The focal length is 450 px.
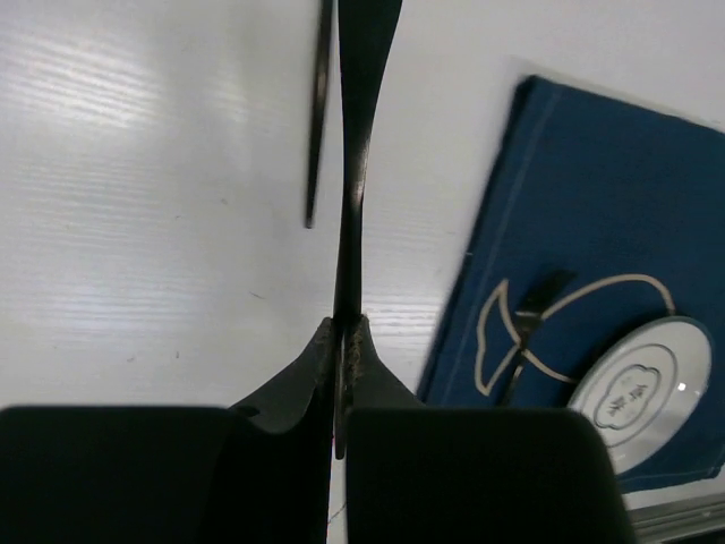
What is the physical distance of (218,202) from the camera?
0.227 m

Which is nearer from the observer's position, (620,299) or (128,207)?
(128,207)

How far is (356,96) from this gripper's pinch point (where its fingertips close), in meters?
0.077

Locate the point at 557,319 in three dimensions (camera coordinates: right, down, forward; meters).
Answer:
(0.152, 0.033, 0.344)

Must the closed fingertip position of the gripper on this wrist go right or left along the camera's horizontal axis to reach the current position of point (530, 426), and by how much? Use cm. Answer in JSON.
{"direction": "right", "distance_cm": 1.9}

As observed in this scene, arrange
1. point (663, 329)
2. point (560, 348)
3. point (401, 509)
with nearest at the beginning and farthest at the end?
point (401, 509) < point (560, 348) < point (663, 329)

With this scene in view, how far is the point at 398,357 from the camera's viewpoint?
30.7 cm

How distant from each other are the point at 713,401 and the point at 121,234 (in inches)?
23.16

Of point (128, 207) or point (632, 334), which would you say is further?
point (632, 334)

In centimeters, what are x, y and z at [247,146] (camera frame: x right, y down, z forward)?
(-5.7, -6.5, 22.2)

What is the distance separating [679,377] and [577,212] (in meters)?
0.246

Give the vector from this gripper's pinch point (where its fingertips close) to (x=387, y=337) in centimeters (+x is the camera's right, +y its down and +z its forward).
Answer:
(2.3, 2.4, 14.8)

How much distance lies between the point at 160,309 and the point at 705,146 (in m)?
0.391

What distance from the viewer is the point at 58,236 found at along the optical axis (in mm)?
208

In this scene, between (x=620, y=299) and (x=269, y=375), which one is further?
(x=620, y=299)

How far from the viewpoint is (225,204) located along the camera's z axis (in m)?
0.229

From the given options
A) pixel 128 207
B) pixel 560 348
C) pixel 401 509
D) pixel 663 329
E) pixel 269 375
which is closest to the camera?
pixel 401 509

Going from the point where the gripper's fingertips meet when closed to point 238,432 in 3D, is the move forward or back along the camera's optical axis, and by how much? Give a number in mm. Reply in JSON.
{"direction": "back", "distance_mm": 112}

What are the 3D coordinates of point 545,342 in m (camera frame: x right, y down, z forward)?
(0.145, 0.053, 0.350)

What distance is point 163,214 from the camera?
0.724 ft

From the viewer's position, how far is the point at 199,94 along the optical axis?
206 mm

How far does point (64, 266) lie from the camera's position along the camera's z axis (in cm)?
21.4

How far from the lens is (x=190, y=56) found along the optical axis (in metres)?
0.199

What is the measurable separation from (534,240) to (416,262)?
0.285 ft

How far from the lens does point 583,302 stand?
346 mm

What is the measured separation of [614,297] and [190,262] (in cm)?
31.9

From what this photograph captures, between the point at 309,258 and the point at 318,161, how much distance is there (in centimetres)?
5.5
